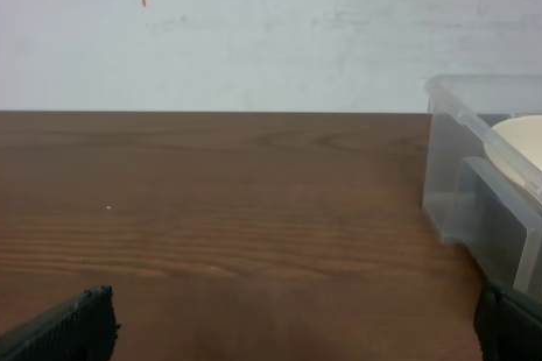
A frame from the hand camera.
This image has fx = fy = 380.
Moving straight along its axis, the tool tip reaches the level of the container near [504, 210] after 15.5 centimeters.
The left/right gap between the gripper fingers and the container near [504, 210] measures 15.2 centimeters right.
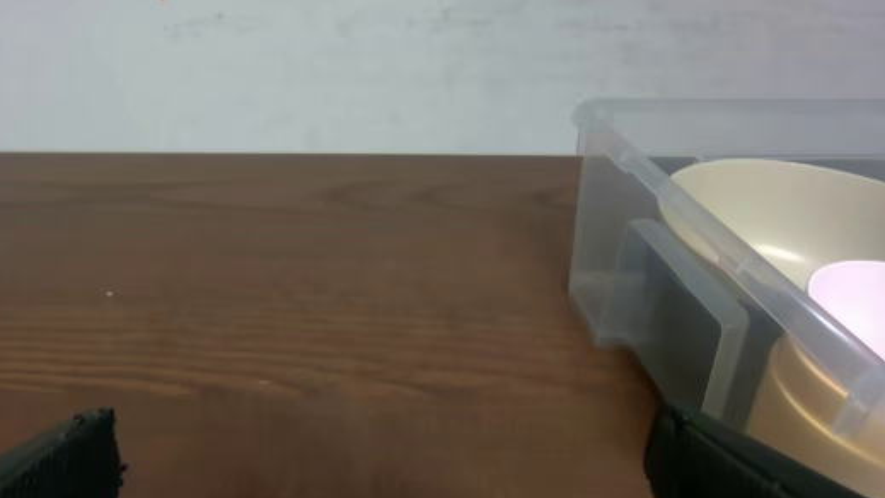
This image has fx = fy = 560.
Moving straight along its axis, the tool tip reaches the level of the container near [681, 295] after 16.0 centimeters.
The left/right gap between the gripper fingers and the container near [681, 295] measures 15.2 centimeters right.
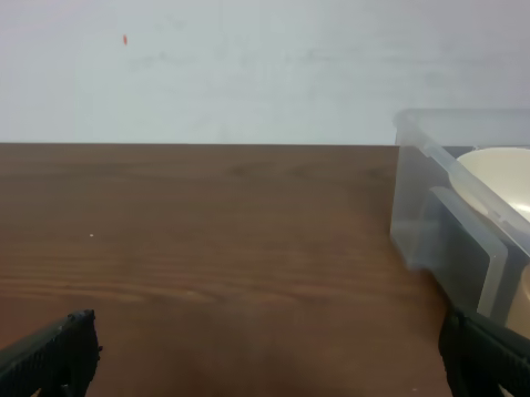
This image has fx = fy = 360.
Moving straight along its axis, the tool tip reaches the level of the container near [467, 235] after 15.5 centimeters.
The left/right gap between the gripper fingers and the container near [467, 235] measures 15.2 centimeters right.
